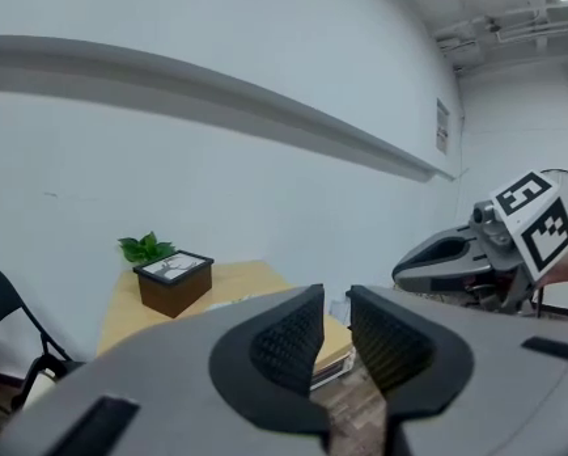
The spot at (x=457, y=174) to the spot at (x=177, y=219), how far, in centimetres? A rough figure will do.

298 cm

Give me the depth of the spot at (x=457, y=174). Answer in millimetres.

1900 mm

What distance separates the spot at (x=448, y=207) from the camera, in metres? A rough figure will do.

2.03 m

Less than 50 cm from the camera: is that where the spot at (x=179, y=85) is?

no

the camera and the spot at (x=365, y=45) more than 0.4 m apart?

yes

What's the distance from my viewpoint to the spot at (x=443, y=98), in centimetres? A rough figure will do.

145 cm

